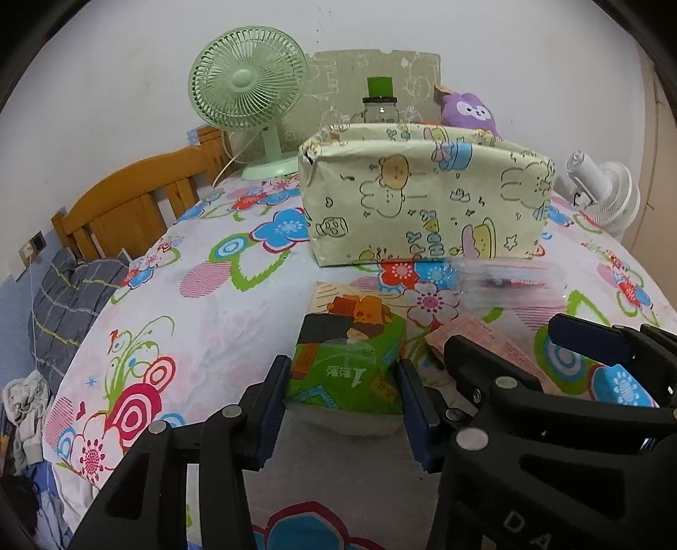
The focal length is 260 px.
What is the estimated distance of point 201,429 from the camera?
0.236 ft

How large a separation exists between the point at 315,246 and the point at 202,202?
1.139 ft

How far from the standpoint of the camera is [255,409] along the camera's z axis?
81mm

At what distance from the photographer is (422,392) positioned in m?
0.087

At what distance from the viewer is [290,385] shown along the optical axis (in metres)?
0.101

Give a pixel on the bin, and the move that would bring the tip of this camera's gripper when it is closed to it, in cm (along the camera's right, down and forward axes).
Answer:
(423, 203), offset (5.6, -9.8, 3.5)

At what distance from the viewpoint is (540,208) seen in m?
0.154

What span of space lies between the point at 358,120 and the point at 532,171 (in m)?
0.543

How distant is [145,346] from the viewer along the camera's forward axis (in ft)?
0.535

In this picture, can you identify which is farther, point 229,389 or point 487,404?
point 229,389

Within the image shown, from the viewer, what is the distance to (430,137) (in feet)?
0.822

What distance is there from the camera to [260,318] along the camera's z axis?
0.177 meters

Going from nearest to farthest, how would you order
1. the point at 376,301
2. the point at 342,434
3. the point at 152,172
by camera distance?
the point at 342,434 → the point at 376,301 → the point at 152,172

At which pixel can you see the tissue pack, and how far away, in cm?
(347, 356), 10.8 cm

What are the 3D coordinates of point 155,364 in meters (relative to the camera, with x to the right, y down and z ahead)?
(-0.135, 0.050, 0.150)

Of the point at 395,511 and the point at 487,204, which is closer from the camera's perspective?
the point at 395,511

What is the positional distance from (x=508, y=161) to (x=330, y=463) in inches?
8.22

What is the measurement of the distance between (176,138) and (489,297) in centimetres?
79.8

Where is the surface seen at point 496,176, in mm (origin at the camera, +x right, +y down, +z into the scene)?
(107, -83, 144)
